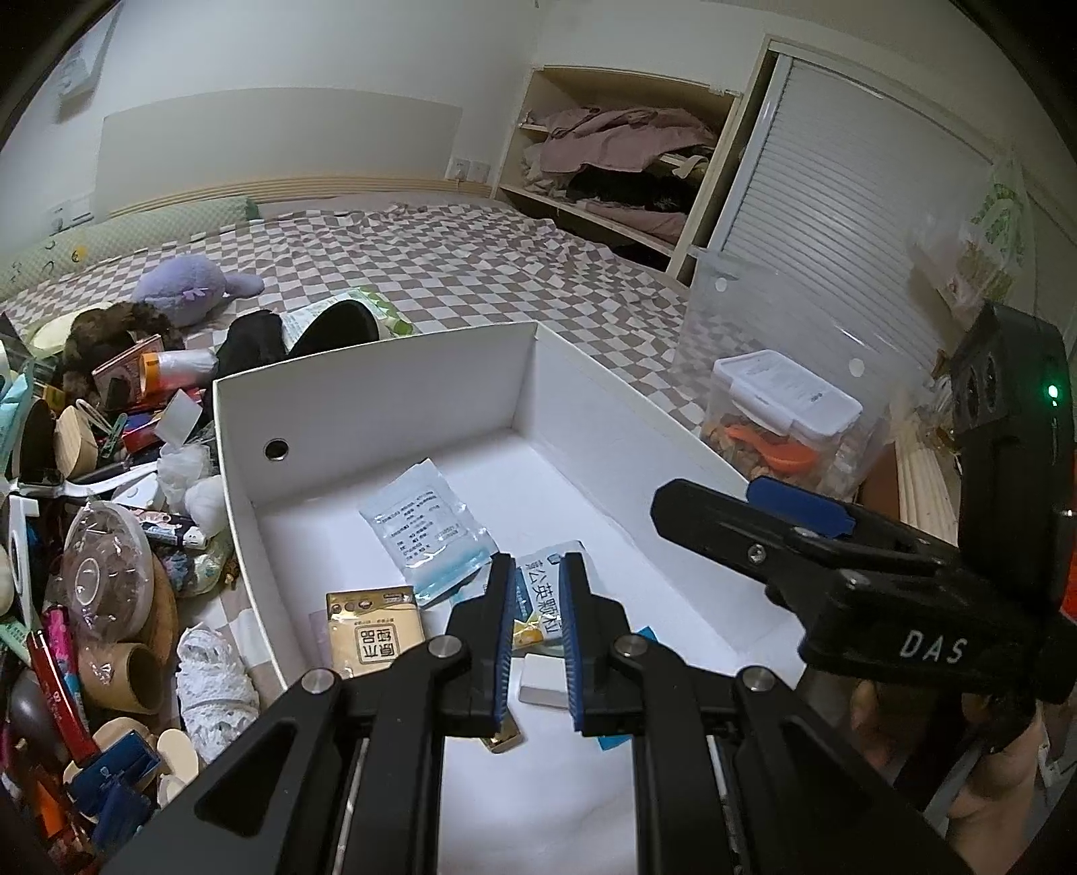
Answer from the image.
the blue packet near <424, 527> distance to camera	27.4 cm
width of the blue packet near <424, 527> in scene	6.3 cm
the white box near <551, 447> camera distance	37.3 cm
